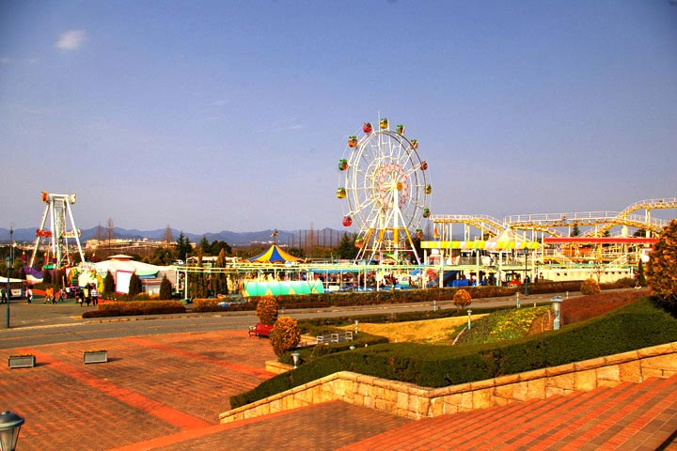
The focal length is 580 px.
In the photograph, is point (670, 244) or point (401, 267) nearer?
point (670, 244)

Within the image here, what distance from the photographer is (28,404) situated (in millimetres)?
13953

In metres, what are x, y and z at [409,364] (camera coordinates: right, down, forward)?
(1.25, 2.44, 10.21)

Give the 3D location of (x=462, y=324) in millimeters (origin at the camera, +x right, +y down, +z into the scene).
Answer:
(5158, 4139, 24203)

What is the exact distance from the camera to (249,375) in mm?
17094

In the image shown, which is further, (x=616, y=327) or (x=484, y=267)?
(x=484, y=267)

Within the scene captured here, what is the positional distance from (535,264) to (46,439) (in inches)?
1970

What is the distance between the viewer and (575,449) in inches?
264

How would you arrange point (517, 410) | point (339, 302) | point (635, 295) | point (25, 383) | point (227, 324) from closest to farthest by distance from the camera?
point (517, 410)
point (25, 383)
point (635, 295)
point (227, 324)
point (339, 302)

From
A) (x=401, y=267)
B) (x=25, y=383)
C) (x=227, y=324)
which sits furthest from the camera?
(x=401, y=267)

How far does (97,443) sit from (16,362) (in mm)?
8593

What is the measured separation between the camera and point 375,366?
1088 centimetres

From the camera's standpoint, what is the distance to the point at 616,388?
359 inches

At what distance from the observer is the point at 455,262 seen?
185 ft

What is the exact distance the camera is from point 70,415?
1304cm

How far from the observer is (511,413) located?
29.1 feet

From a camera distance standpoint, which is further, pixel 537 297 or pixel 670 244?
pixel 537 297

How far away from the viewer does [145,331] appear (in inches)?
1056

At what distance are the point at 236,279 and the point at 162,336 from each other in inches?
857

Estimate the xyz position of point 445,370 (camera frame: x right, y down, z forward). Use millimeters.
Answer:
(1789, 2436, 9727)

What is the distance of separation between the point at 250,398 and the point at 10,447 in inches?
314

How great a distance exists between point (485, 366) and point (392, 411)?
1.79 m

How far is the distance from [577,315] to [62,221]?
63.5 m
